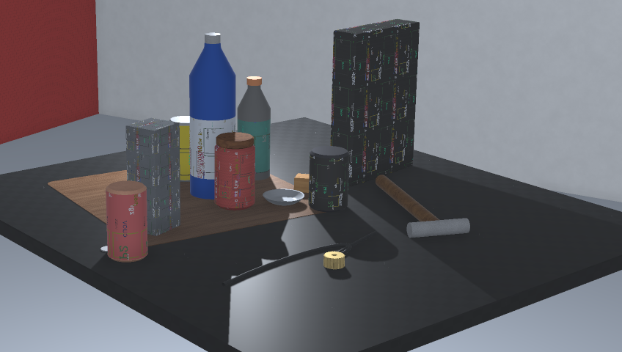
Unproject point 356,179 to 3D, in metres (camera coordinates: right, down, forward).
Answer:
(0.090, 0.007, 2.388)

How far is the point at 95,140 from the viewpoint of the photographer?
618.7 centimetres

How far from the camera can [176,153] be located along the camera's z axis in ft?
6.83

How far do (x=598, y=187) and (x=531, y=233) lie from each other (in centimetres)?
339.9

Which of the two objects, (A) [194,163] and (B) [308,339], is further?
(A) [194,163]

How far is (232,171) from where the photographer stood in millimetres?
2191

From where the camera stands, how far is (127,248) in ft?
6.37

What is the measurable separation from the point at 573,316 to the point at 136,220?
8.267 feet

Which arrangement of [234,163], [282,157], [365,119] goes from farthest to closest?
[282,157] → [365,119] → [234,163]

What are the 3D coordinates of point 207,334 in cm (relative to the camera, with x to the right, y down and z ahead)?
(-14.7, 22.4, 169.2)

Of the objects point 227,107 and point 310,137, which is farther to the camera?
point 310,137

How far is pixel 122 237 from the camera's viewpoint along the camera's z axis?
1.94 m

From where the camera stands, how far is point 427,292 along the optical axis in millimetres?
1857

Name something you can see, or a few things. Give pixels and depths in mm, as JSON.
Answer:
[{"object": "bottle", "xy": [209, 112], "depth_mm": 2230}]

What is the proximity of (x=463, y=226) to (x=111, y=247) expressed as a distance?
2.029 ft

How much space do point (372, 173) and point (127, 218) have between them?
0.66 meters

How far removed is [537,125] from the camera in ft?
17.97

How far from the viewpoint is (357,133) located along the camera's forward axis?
2.36m
